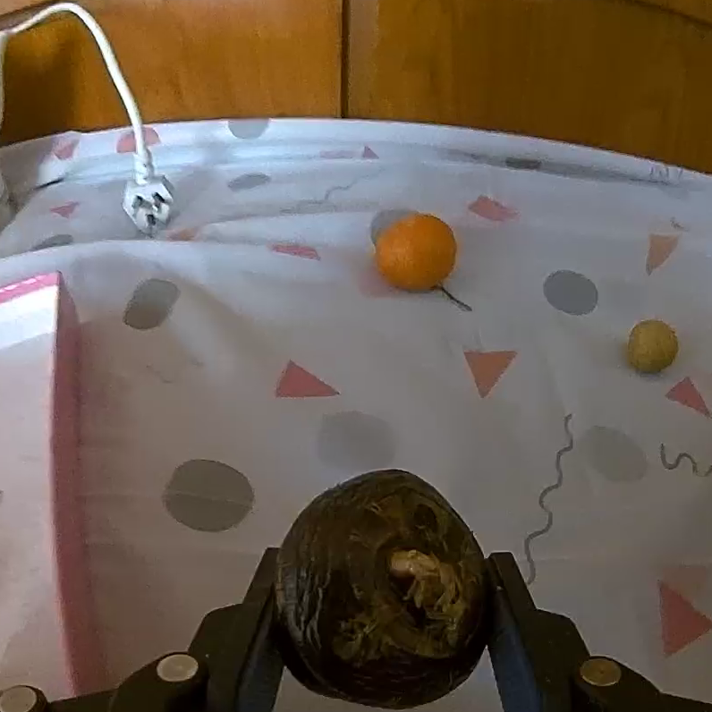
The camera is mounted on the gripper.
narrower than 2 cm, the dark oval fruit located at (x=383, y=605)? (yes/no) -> No
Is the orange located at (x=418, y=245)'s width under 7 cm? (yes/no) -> Yes
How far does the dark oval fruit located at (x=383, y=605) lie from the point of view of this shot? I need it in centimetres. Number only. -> 9.0
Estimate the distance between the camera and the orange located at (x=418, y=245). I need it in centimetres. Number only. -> 25.3
